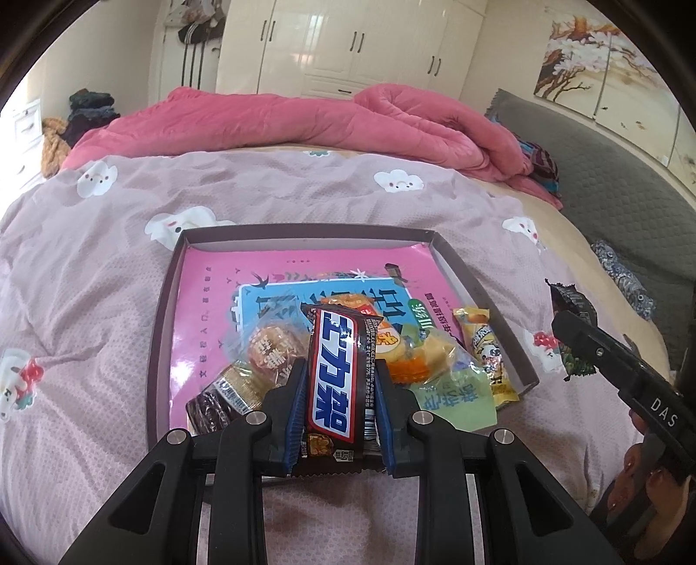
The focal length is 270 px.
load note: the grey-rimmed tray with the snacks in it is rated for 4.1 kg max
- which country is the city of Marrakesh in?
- Morocco
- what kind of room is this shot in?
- a bedroom
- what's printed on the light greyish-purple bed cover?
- It has white cloud shapes with little faces, plus some small red details.
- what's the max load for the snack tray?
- 4.1 kg
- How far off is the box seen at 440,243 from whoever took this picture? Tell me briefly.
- The depth is 0.323 metres.
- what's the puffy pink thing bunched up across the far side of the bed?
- a quilt or comforter
